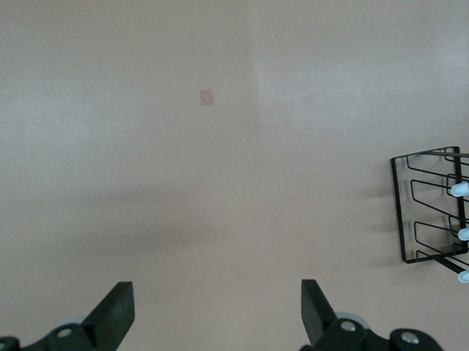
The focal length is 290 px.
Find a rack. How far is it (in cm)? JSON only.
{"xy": [430, 180], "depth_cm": 57.0}
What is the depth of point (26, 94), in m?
0.542
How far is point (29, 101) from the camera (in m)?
0.544
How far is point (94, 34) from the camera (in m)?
0.529
